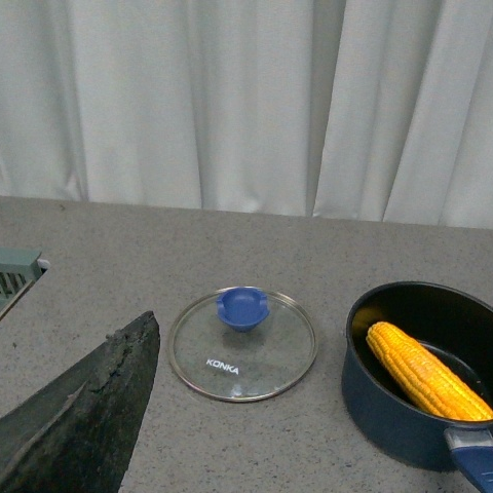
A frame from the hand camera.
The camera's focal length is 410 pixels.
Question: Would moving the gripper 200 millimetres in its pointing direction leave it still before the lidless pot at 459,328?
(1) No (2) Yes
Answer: 2

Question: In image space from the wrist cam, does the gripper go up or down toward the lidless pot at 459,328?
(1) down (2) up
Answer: 1

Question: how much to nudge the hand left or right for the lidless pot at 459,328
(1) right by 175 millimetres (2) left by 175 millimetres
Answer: 1

